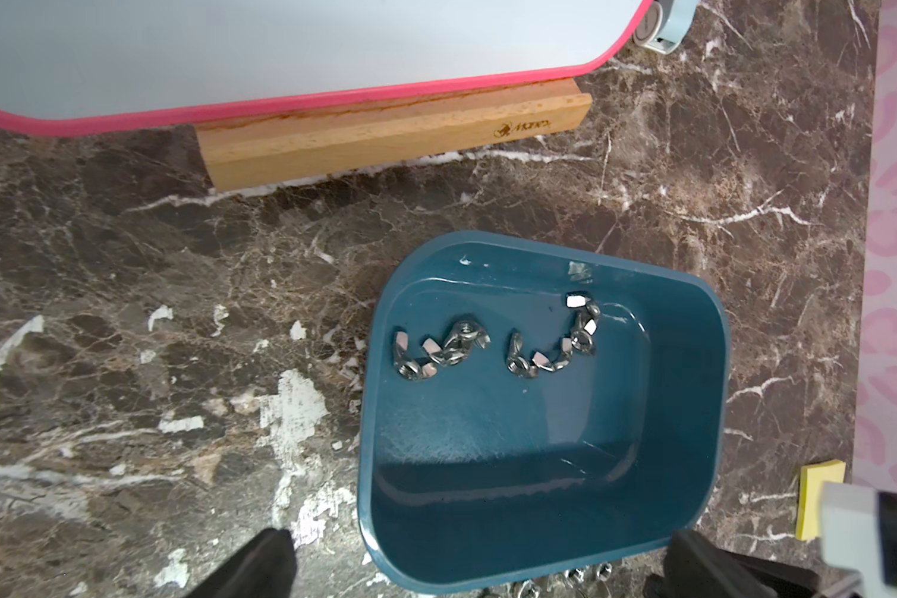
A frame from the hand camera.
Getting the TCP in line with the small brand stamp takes 2 cm right and 8 cm up.
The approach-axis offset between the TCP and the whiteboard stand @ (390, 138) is 13 cm.
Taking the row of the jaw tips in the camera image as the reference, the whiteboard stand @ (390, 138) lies above it.
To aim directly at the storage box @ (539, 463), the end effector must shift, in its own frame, down.
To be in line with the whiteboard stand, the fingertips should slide 4 cm left.
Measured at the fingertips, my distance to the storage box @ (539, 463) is 20 cm.
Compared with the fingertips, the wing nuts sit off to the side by 2 cm left.
